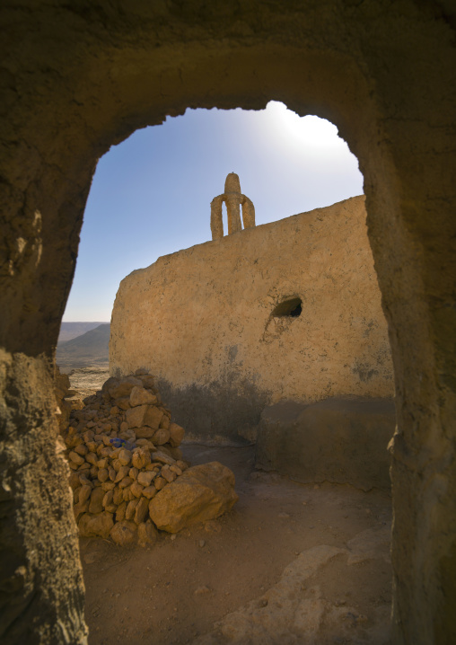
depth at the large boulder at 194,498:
9 ft
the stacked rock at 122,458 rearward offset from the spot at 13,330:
5 ft
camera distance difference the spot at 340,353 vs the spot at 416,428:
8 ft
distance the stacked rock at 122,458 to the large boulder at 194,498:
2 ft
